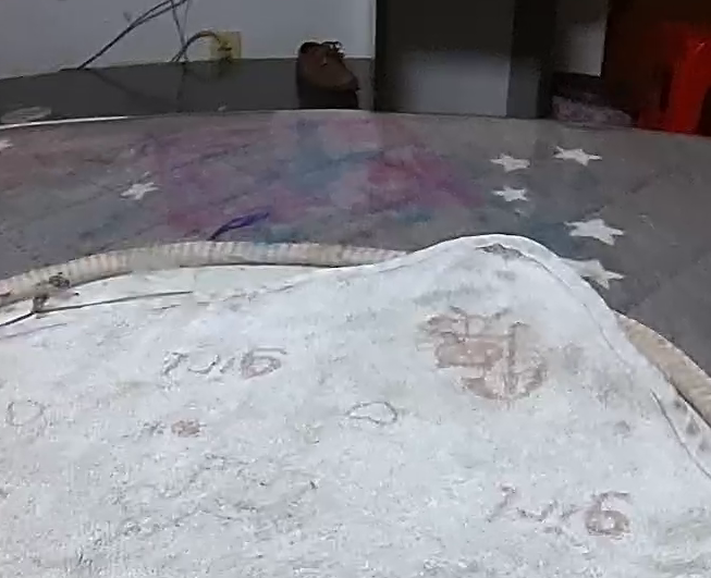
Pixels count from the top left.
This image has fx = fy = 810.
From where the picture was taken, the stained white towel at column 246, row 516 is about 7.0 in away.
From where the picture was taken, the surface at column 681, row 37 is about 72.5 in away.
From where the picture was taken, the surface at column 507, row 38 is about 77.1 in away.
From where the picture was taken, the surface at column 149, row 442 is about 7.8 in away.
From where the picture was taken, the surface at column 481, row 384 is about 8.8 in away.
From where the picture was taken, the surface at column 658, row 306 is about 10.4 in away.
